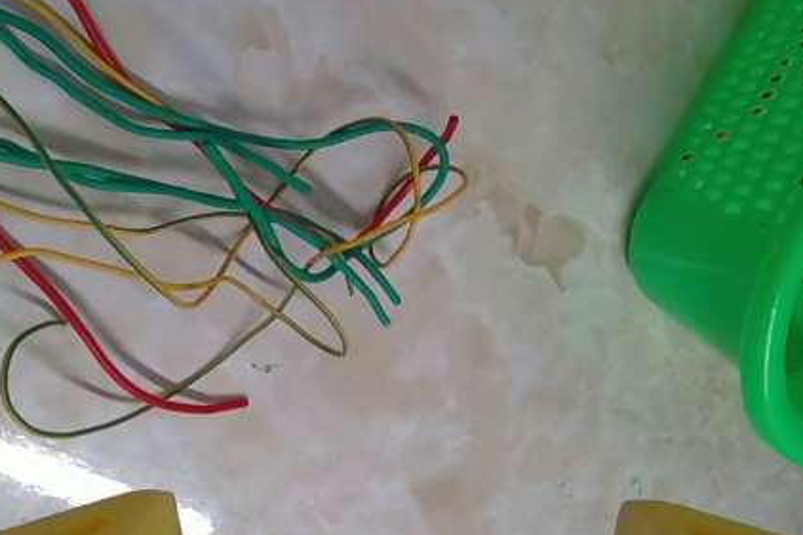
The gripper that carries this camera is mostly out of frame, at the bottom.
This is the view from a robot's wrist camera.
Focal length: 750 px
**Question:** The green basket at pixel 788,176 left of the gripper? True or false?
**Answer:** false

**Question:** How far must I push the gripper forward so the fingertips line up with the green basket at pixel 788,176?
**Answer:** 0.172 m

